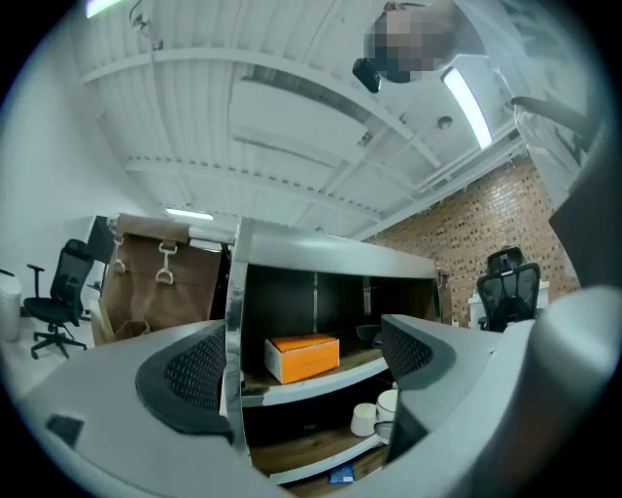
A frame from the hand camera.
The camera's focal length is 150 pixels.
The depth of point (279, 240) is 26 cm.
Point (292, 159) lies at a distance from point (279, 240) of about 246 cm.
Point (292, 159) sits 222 cm from the camera.
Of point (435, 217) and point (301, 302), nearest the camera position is point (301, 302).
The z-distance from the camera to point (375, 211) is 374 cm.
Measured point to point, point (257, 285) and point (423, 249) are 333 cm apart.
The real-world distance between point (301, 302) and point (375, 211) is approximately 377 cm.
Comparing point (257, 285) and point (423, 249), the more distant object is point (423, 249).
